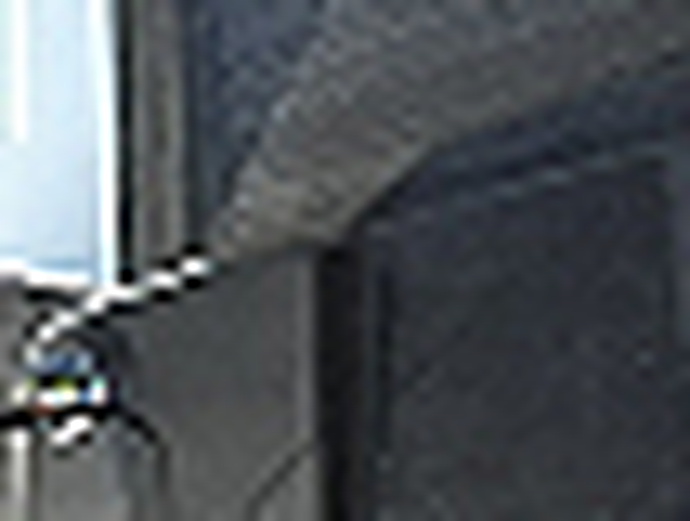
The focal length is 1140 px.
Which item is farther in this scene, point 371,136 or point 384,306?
point 371,136

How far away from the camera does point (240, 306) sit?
642 mm

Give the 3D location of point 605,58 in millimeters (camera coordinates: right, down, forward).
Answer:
(188, -145, 842)

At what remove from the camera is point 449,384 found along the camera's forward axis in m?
0.595

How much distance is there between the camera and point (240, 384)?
625mm

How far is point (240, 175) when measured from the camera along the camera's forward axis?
39.50 inches

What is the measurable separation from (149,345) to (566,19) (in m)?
0.409

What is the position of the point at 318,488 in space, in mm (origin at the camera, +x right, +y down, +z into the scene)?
(-14, 117, 578)

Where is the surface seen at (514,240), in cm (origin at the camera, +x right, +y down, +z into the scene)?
(8.9, -1.0, 61.0)

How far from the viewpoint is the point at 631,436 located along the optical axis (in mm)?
529

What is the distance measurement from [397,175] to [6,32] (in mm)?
335

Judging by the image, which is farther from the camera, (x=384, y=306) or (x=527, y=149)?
(x=527, y=149)

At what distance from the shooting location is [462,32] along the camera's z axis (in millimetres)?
908

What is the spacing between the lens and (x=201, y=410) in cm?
63.4

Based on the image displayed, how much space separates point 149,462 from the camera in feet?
2.096

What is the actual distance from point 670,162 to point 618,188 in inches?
2.41

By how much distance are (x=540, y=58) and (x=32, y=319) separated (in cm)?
54.0

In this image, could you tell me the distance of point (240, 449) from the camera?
0.612 meters

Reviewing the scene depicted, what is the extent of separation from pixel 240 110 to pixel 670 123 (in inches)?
15.02

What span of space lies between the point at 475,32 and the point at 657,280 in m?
0.399
